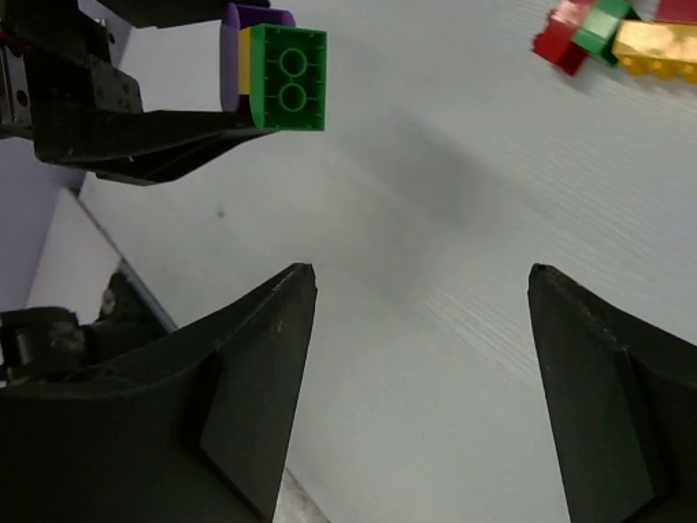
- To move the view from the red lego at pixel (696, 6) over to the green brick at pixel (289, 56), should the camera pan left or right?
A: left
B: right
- A
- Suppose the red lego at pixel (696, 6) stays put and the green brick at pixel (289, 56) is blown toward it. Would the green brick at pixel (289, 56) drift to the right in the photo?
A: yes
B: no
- A
